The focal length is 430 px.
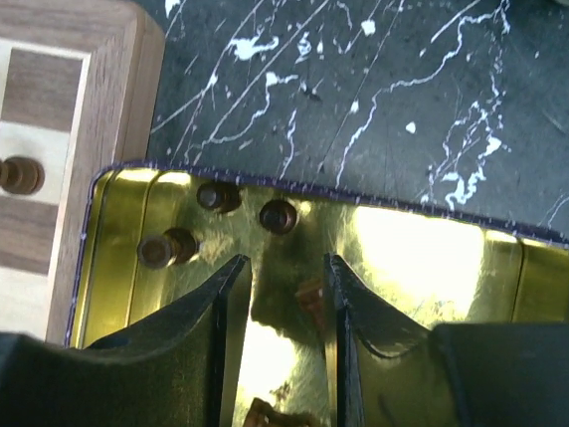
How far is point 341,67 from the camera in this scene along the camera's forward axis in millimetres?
192

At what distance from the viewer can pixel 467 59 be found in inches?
7.35

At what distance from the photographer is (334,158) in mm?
194

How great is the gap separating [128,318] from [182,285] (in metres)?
0.026

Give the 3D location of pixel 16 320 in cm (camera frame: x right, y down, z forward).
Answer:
(-11.1, 4.5, 18.3)

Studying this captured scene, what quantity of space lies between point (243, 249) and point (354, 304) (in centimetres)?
10.3

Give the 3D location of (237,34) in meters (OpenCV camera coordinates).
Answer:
(-0.021, -0.081, 0.197)

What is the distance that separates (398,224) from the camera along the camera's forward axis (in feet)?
0.614

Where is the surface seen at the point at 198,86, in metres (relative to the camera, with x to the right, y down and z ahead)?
(-0.039, -0.058, 0.199)

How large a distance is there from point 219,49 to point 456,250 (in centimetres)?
13.9

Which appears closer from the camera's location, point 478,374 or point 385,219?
point 478,374

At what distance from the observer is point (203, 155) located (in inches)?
7.87

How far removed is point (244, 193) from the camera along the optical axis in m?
0.192

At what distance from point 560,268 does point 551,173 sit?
0.054 meters

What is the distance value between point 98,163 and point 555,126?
7.71 inches

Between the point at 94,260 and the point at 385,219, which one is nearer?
the point at 94,260

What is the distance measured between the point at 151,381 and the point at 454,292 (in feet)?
0.518

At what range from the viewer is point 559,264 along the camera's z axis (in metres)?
0.151

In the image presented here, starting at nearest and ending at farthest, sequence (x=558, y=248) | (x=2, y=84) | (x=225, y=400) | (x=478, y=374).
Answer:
(x=478, y=374), (x=225, y=400), (x=558, y=248), (x=2, y=84)

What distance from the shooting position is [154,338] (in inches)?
3.09

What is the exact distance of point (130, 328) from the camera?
87mm

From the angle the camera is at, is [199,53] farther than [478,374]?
Yes

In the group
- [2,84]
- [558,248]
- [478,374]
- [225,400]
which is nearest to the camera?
[478,374]
